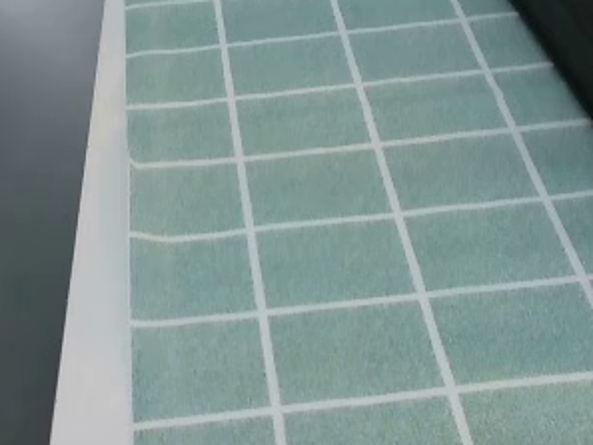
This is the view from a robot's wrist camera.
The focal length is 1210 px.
Compute the depth of point [356, 254] in camera coordinates.
[A] 15.6 in [B] 7.4 in [C] 1.7 in [D] 3.5 in
A
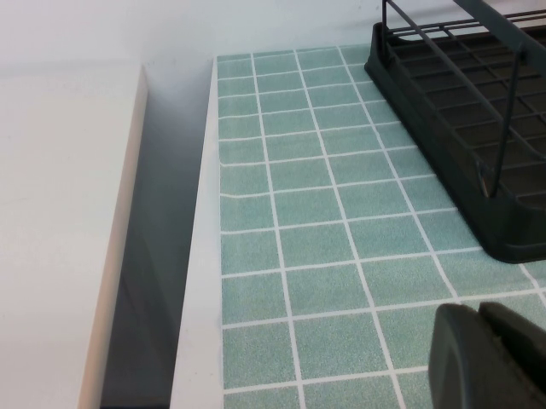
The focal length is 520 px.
Compute the depth of point [421, 48] in camera coordinates.
[A] 21.6 in [B] 15.2 in
A
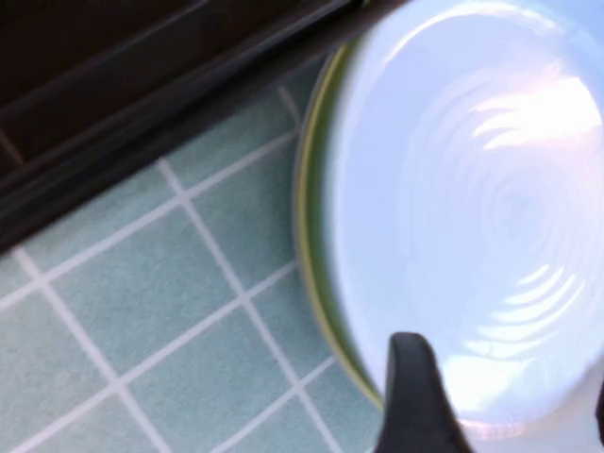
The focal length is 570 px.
Compute the depth of point [528, 208] in camera coordinates.
[A] 4.5 in [B] 9.2 in
B
